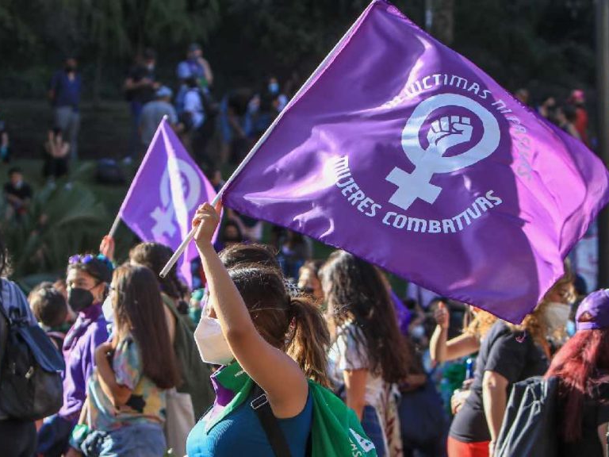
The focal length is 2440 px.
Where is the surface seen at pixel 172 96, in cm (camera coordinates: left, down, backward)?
(241, -241, -4471)

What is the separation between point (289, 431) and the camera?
6.32 m

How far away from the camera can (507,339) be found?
1093 centimetres

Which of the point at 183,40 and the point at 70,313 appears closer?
the point at 70,313

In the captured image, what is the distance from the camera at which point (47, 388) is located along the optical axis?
10.3 m

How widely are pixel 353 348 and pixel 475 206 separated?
3090 millimetres

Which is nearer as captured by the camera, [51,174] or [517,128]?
[517,128]

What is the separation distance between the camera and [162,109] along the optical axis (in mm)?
32942

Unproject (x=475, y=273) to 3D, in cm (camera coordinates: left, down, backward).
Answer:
(-58, 15, -829)

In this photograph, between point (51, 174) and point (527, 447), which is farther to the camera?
point (51, 174)

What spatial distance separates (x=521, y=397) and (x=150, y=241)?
4.46 meters

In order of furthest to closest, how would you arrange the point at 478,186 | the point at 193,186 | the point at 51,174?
the point at 51,174, the point at 193,186, the point at 478,186

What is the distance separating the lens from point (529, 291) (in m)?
8.27

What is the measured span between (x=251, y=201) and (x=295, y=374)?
213 cm

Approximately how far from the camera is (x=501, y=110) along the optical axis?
29.5 feet

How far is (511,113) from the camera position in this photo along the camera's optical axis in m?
9.02

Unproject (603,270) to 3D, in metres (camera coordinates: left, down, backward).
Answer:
(-2.49, 0.35, -20.38)

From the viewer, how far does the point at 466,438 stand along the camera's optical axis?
11.5 meters

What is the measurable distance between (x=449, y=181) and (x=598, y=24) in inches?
449

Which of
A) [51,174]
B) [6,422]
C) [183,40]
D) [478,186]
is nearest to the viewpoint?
[478,186]

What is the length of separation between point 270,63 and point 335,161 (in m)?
43.1

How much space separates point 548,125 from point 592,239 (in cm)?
1731

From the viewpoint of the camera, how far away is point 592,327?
31.8 ft
